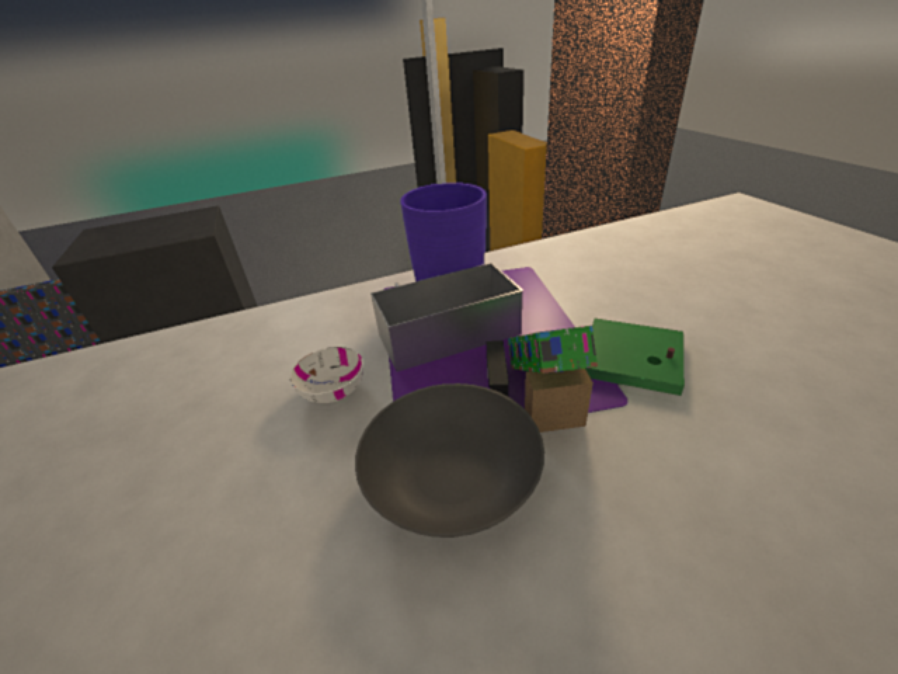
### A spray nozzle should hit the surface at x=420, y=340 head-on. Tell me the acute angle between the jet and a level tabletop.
around 0 degrees

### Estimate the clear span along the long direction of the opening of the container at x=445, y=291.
around 19 cm

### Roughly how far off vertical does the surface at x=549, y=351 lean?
around 38 degrees

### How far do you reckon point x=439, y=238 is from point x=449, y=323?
around 14 cm

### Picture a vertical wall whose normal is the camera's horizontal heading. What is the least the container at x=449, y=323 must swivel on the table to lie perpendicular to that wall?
around 71 degrees

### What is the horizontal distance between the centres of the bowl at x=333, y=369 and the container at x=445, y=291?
around 19 cm

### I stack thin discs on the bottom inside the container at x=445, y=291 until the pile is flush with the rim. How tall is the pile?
around 7 cm

